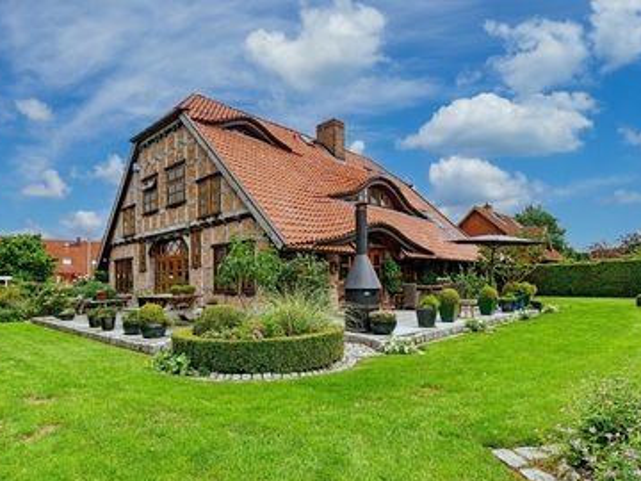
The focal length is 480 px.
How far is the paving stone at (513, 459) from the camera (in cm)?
407.4
